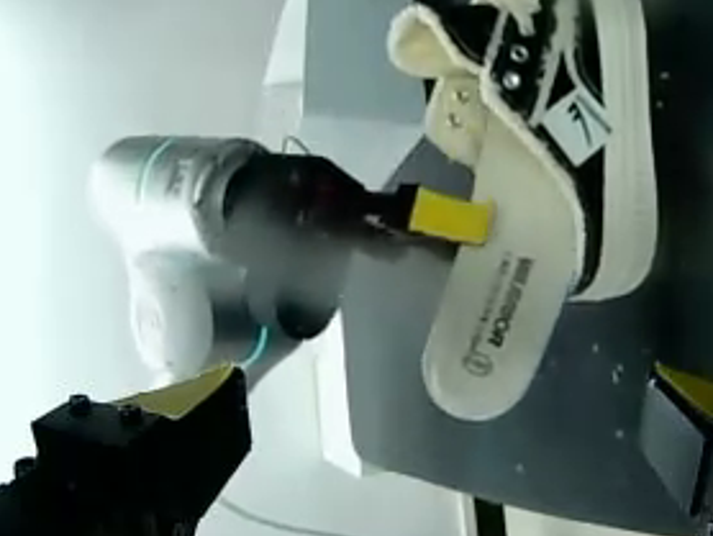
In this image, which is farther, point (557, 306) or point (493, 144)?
point (493, 144)

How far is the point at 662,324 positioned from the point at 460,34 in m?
0.194

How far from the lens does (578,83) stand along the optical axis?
0.260m

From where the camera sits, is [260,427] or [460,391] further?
[260,427]

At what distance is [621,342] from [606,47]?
0.573ft

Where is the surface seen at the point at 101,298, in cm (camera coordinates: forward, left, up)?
(161.6, 82.6, -12.1)

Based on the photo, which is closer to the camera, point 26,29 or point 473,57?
point 473,57

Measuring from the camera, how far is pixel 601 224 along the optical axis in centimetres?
26.1

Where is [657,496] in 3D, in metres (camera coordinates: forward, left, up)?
(0.261, -0.166, -0.141)

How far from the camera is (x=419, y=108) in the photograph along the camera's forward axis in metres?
0.576

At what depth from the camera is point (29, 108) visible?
1628 mm

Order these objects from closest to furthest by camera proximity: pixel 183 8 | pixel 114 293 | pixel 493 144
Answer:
pixel 493 144 < pixel 114 293 < pixel 183 8

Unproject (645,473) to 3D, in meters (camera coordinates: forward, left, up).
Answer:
(0.272, -0.163, -0.128)

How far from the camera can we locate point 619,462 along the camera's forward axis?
0.294 m

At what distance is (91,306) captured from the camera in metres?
1.604

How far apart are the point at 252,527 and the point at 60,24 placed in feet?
6.186

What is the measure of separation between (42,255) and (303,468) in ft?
3.578

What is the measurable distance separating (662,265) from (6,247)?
1861 mm

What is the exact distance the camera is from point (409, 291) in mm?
626

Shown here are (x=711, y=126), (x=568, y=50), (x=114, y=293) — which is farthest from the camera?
(x=114, y=293)

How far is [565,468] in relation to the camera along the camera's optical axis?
34.7 cm

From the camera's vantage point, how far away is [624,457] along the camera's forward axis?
29.1 centimetres

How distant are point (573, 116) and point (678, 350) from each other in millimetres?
140
